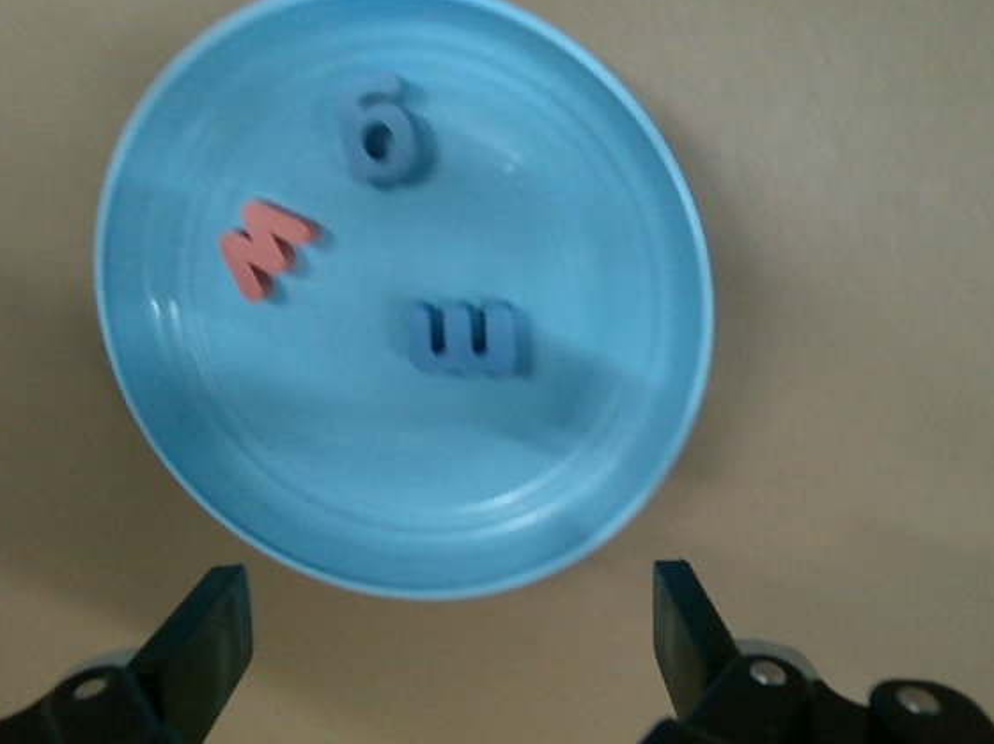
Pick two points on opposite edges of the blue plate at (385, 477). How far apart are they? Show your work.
True size ~ 19.4 cm
Opposite edges: (96, 287), (711, 287)
Size in pixels = 711 - 96 = 615 px
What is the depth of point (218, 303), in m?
0.240
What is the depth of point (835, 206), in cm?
20.5
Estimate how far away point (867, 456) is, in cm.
22.4
